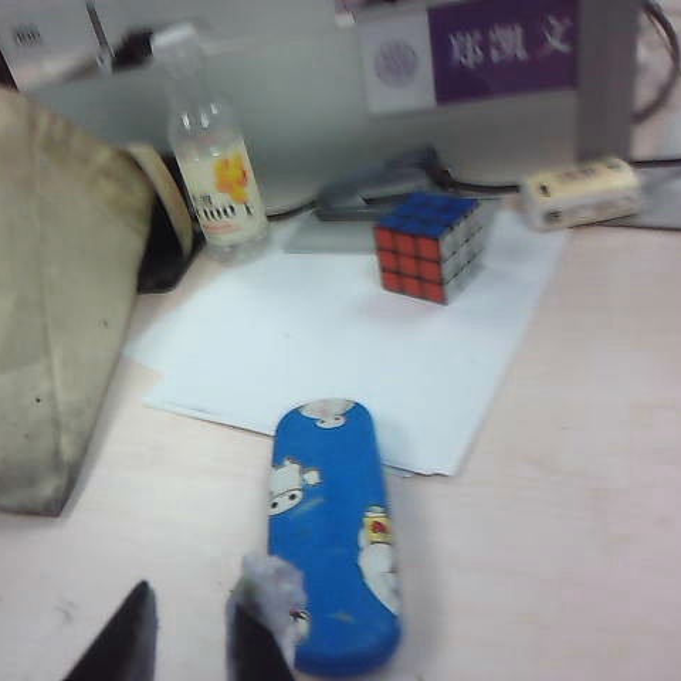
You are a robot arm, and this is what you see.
What distance is the beige canvas bag near (19, 314) from the robot's fingertips? (in cm) Leave out the unit. 41.9
